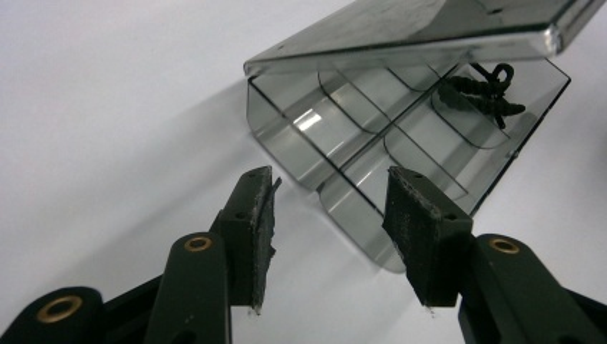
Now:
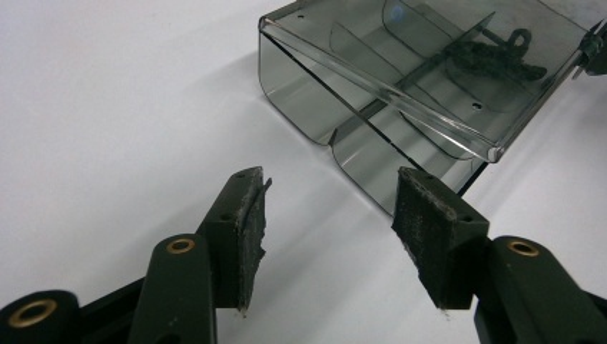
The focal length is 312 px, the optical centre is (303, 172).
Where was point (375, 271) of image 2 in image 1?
[358, 316]
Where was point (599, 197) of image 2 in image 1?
[563, 230]
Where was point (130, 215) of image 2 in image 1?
[120, 270]
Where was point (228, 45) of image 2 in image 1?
[213, 74]
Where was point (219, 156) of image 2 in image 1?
[207, 202]
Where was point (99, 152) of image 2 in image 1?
[84, 202]
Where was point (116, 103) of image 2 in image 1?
[99, 145]
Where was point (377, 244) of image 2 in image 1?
[360, 288]
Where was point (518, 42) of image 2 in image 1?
[501, 77]
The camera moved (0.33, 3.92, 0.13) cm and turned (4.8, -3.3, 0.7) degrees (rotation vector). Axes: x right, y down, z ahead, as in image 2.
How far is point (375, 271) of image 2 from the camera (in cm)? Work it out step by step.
In image 1: (358, 316)
Lens distortion: small
With the camera's turn undone = (358, 316) rotated by (-4.8, 3.3, -0.7) degrees = (382, 350)
Disparity in y = 350 − 271 = 79 px
Pixels from centre = 350 − 172 = 178 px
Depth = (focal length × move down − pixels from centre × move ahead) / disparity = (312 × 3.92 − 178 × 0.13) / 79 = (1223.04 − 23.14) / 79 = 1199.9 / 79 = 15.2 cm
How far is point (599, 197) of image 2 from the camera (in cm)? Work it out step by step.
In image 1: (563, 230)
Lens distortion: small
With the camera's turn undone = (563, 230) rotated by (-4.8, 3.3, -0.7) degrees = (602, 258)
Disparity in y = 258 − 197 = 61 px
Pixels from centre = 258 − 172 = 86 px
Depth = (focal length × move down − pixels from centre × move ahead) / disparity = (312 × 3.92 − 86 × 0.13) / 61 = (1223.04 − 11.18) / 61 = 1211.86 / 61 = 19.9 cm
